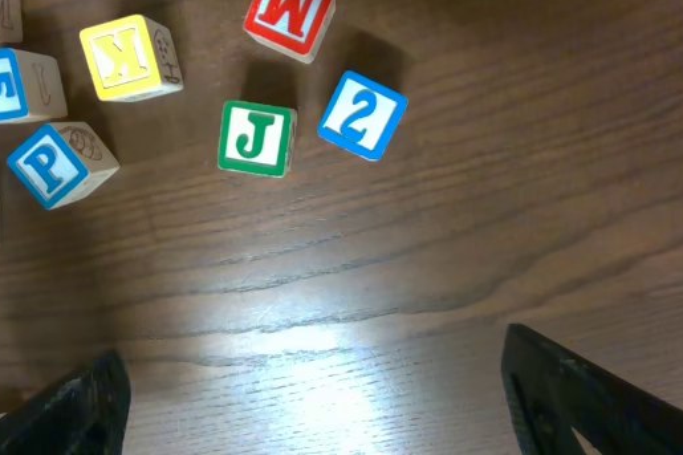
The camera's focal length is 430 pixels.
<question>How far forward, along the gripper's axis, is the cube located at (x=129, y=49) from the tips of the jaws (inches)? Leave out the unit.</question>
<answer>4.8</answer>
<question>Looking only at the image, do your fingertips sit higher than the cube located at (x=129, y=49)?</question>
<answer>no</answer>
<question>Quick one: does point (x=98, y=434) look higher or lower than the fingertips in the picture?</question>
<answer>lower</answer>
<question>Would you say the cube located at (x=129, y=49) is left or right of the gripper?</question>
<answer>left</answer>
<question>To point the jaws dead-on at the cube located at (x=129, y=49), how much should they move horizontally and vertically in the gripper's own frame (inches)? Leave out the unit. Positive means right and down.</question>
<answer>-2.9, -2.3</answer>
